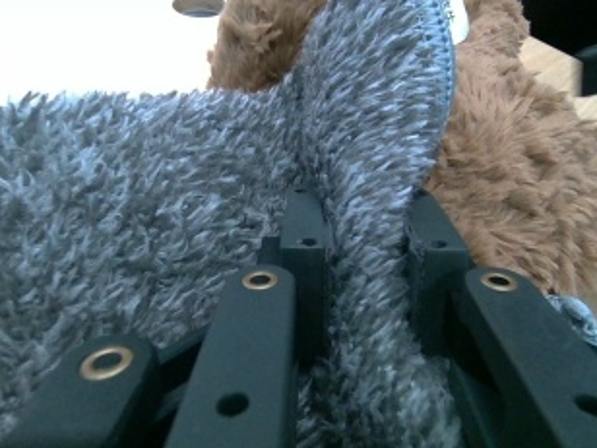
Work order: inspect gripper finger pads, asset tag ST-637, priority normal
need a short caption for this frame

Gripper holding fuzzy fabric

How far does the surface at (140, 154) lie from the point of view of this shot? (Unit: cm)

~12.4 centimeters

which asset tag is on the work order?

The asset tag is ST-637.

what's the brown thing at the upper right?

It's a fluffy brown piece of fabric or plush material, but I can't tell exactly what item it is.

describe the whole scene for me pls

A dark two-fingered gripper with brass-coloured rings at its joints has a fold of shaggy grey-blue fabric between its fingers. More of that fabric spreads out to the left, and a fluffy brown item lies behind it and to the right. The background at the upper left is bright white.

